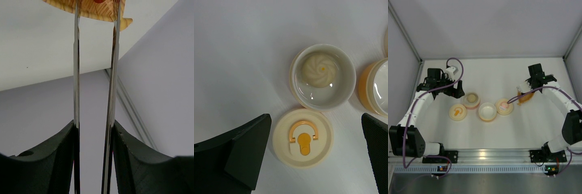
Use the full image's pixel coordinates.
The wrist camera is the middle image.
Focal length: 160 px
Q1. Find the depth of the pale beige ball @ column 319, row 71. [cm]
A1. In this image, the depth of the pale beige ball @ column 319, row 71 is roughly 25.7 centimeters.

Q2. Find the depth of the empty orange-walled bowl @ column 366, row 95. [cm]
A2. In this image, the depth of the empty orange-walled bowl @ column 366, row 95 is roughly 28.9 centimeters.

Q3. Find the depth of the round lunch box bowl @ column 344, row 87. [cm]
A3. In this image, the depth of the round lunch box bowl @ column 344, row 87 is roughly 28.6 centimeters.

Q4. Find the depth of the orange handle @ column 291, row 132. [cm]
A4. In this image, the depth of the orange handle @ column 291, row 132 is roughly 28.8 centimeters.

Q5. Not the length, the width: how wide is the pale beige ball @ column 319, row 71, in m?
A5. The true width of the pale beige ball @ column 319, row 71 is 0.061 meters.

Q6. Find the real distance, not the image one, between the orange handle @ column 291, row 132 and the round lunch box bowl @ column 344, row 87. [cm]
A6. The 3D distance between the orange handle @ column 291, row 132 and the round lunch box bowl @ column 344, row 87 comes to 12.6 centimeters.

